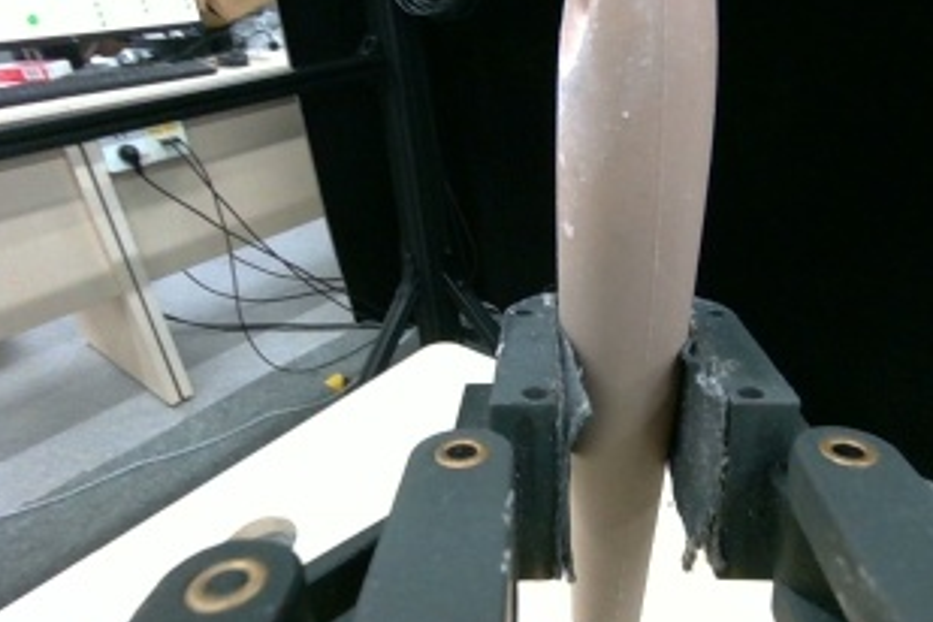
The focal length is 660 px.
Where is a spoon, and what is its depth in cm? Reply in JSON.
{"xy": [632, 243], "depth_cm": 8.4}
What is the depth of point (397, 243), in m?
1.579
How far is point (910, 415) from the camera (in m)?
1.013
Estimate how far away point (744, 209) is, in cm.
103.0
